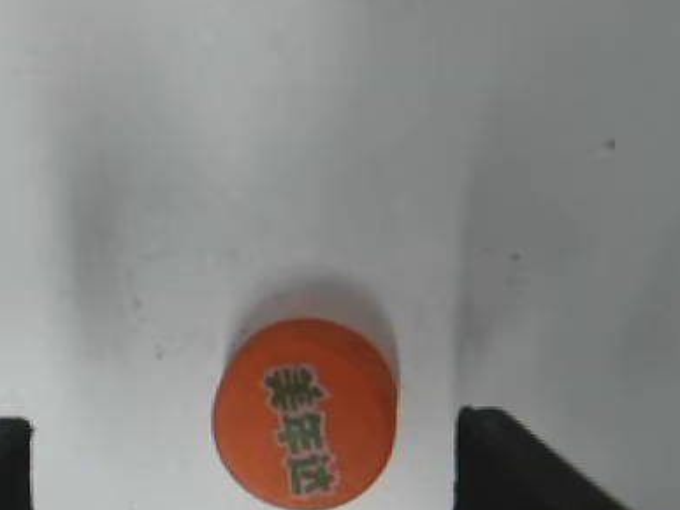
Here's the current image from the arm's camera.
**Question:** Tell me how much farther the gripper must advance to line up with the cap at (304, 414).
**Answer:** Roughly 6 mm.

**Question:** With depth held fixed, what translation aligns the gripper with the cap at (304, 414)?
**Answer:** Right by 9 mm / up by 7 mm.

